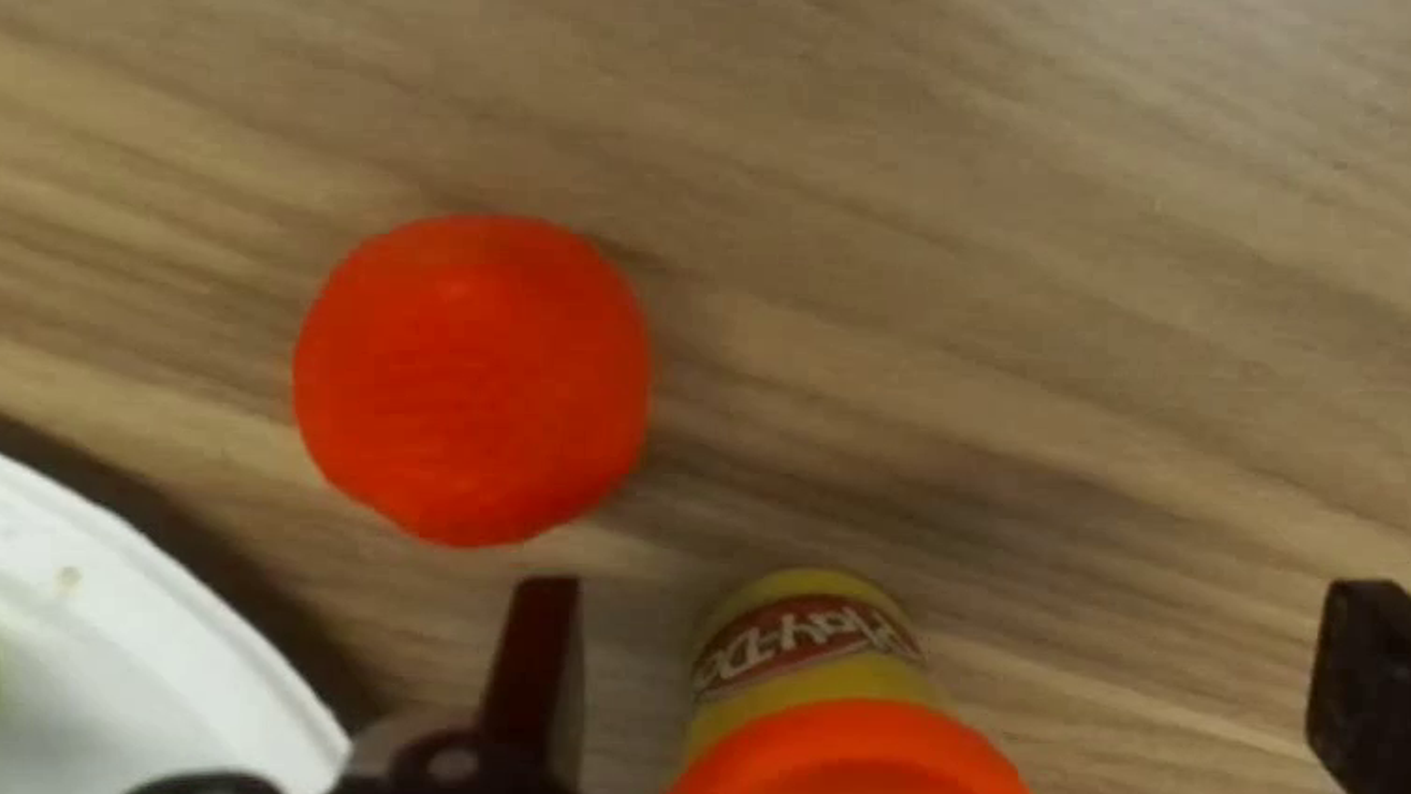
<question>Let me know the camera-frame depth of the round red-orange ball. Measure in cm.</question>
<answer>It's about 15.6 cm away.</answer>
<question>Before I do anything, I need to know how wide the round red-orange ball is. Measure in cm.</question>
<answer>Looks like 4.4 cm.</answer>
